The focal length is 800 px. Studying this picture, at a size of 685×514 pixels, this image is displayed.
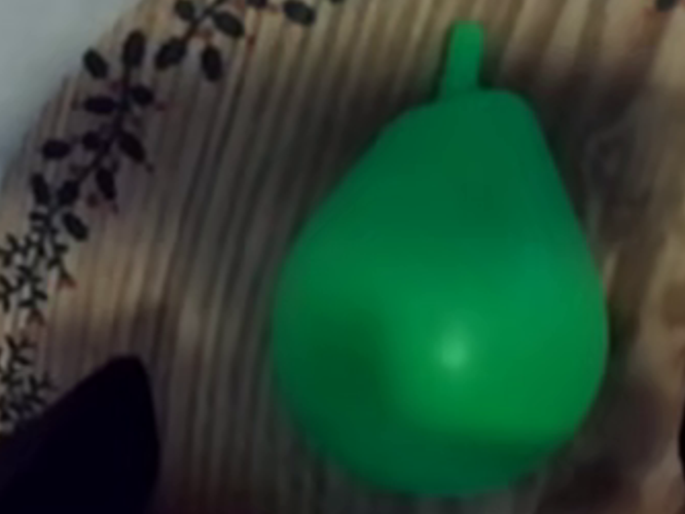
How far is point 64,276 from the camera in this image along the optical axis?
205mm

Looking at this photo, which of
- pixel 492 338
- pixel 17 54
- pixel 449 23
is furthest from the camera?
pixel 17 54

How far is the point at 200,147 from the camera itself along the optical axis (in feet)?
0.650

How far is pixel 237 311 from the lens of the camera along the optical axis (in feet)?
0.682

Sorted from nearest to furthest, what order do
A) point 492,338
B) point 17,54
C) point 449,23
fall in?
1. point 492,338
2. point 449,23
3. point 17,54

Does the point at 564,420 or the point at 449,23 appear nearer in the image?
the point at 564,420

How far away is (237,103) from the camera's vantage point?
0.641ft

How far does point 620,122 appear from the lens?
0.613 feet

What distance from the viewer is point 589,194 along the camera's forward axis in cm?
19.3

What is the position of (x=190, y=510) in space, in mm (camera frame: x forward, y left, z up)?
(220, 45, -73)

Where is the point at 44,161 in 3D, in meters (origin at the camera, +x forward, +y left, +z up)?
(0.199, 0.079, 0.025)

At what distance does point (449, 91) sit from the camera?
183mm

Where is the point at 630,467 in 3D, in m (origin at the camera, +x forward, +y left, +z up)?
(0.208, -0.080, -0.060)

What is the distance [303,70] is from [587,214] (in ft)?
0.261

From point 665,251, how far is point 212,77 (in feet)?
0.405

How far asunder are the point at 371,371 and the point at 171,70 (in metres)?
0.097

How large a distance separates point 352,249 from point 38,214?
0.100m

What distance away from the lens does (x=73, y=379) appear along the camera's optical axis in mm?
210

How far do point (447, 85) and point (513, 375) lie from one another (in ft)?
0.249

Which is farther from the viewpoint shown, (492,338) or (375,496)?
(375,496)

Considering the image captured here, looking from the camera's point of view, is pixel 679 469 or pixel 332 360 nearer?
pixel 332 360

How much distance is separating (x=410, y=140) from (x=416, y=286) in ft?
0.112

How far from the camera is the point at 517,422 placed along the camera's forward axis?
0.144 meters
